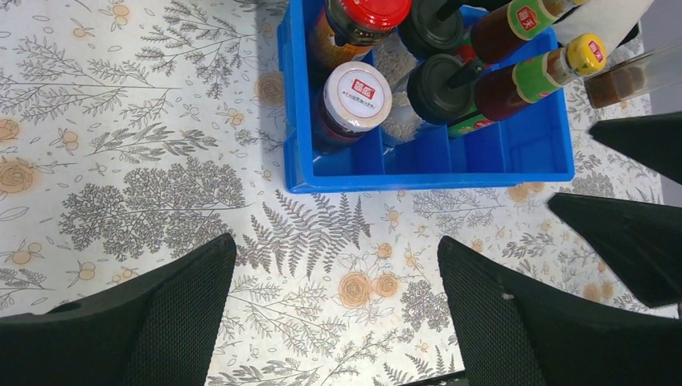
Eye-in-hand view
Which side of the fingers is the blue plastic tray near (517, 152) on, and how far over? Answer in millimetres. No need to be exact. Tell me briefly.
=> 248 millimetres right.
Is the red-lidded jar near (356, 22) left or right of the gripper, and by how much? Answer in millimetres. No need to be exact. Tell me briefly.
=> Should be 13 millimetres right.
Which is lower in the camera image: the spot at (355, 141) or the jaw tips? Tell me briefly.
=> In the camera image, the jaw tips appear lower than the spot at (355, 141).
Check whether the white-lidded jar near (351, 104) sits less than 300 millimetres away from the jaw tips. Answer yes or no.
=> yes
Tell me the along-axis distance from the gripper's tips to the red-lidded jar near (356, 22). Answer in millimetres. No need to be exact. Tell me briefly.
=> Around 196 millimetres to go.
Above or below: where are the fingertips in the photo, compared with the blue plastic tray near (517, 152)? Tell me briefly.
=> In the photo, the fingertips are below the blue plastic tray near (517, 152).
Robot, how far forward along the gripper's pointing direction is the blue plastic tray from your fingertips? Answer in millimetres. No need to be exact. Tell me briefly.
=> About 277 millimetres along the axis.
